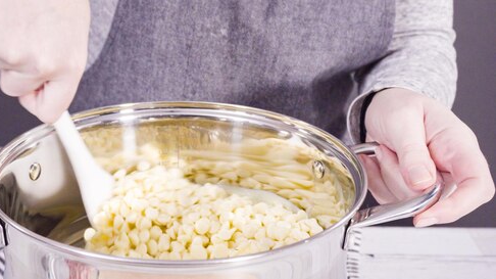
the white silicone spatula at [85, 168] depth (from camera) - 71.0 cm
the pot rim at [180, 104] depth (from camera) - 73.1 cm
